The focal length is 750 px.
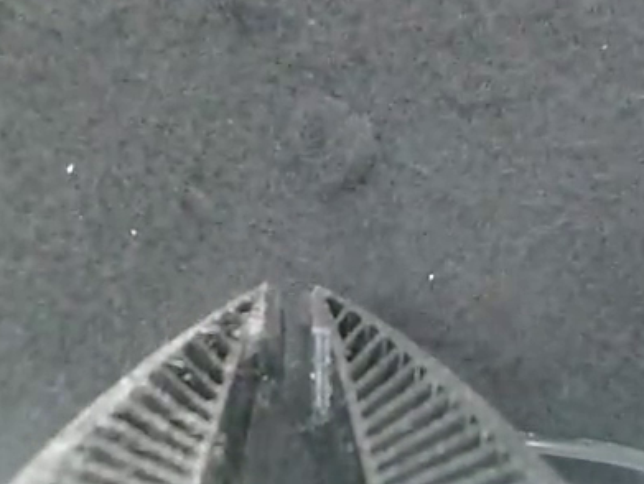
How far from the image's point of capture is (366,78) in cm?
15.3

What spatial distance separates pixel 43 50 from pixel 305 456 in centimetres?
9.2

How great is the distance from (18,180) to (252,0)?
2.25 inches

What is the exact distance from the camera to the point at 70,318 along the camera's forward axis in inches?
5.45

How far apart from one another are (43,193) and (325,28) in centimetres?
6.4

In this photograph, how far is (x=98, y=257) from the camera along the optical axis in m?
0.140

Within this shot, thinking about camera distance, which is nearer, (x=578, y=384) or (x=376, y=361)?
(x=376, y=361)

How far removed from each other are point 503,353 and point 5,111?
0.349ft

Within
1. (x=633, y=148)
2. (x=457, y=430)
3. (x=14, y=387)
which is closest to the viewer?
(x=457, y=430)

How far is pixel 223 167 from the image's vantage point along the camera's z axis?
147mm

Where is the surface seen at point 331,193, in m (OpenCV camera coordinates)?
(0.002, -0.010, 0.149)

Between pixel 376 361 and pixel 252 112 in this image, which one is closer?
pixel 376 361

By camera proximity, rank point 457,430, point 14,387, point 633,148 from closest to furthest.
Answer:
1. point 457,430
2. point 14,387
3. point 633,148

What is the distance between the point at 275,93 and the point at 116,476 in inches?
3.30

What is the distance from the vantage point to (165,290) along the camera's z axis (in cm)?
14.1

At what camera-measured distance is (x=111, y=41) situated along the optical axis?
5.80 inches

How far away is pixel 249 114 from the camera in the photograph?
14.9 centimetres

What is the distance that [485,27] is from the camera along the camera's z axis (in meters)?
0.156

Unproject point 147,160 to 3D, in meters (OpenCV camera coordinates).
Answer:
(-0.034, -0.016, 0.144)

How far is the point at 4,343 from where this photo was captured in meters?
0.137

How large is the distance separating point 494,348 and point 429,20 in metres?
0.069

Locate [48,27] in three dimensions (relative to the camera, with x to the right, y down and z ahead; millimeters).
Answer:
(-53, -42, 146)
